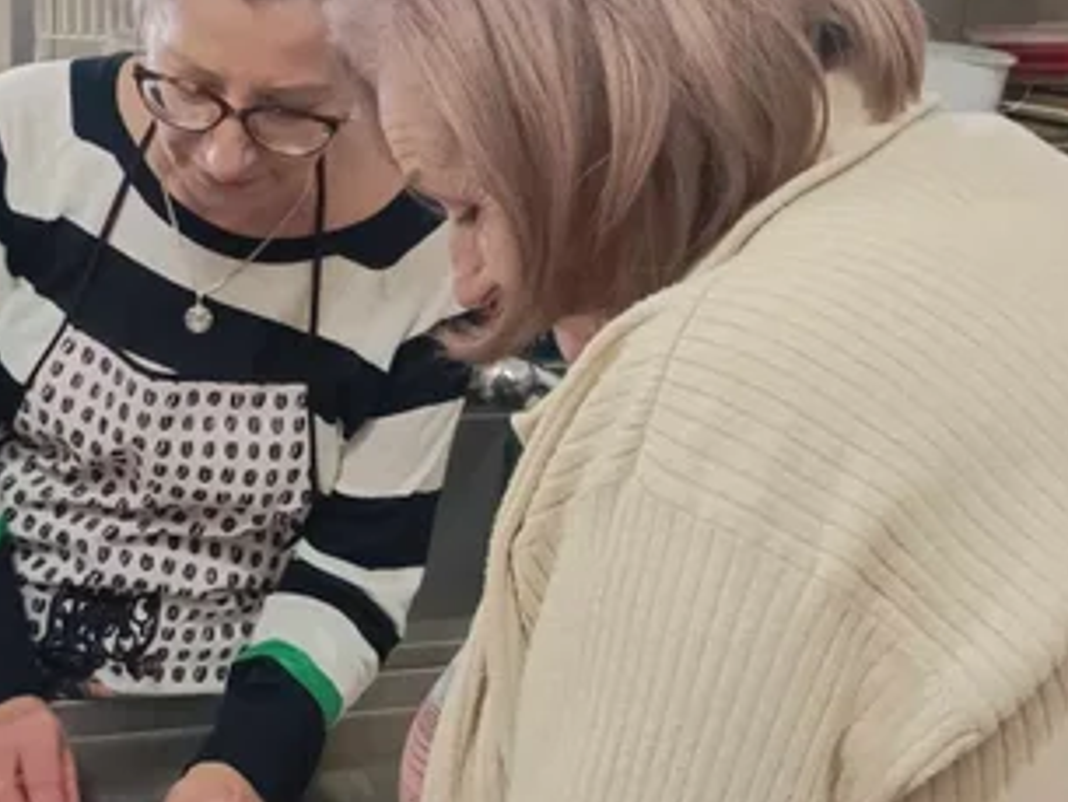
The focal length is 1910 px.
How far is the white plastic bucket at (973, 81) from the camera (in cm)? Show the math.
Opposite edges: (924, 76), (1009, 76)
Actual size ≈ 9.2 cm
Size in pixels = 1009 - 924 = 85 px
Depth = focal length * actual size / size in pixels = 1910 * 9.2 / 85 = 206.7 cm
